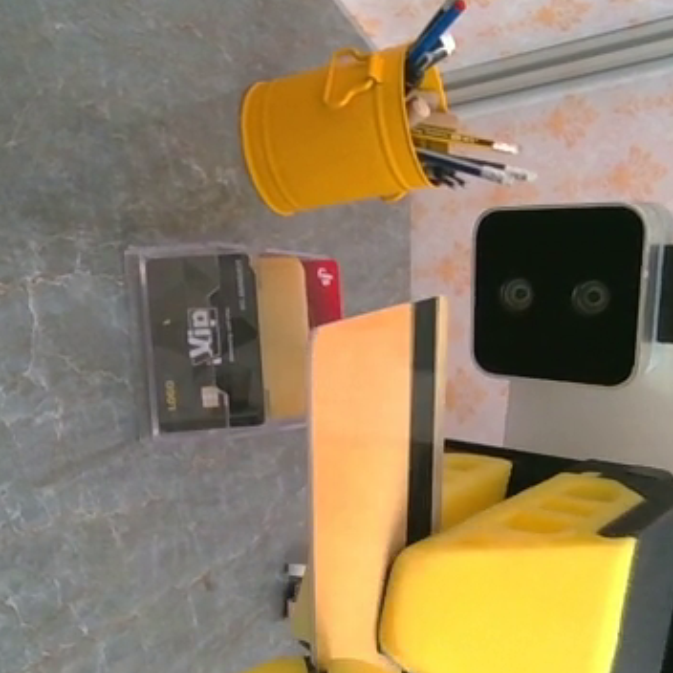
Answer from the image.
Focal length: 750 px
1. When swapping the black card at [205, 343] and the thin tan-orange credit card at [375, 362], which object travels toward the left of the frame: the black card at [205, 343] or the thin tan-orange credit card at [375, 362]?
the thin tan-orange credit card
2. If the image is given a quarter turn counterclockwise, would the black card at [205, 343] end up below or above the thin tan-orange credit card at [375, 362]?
below
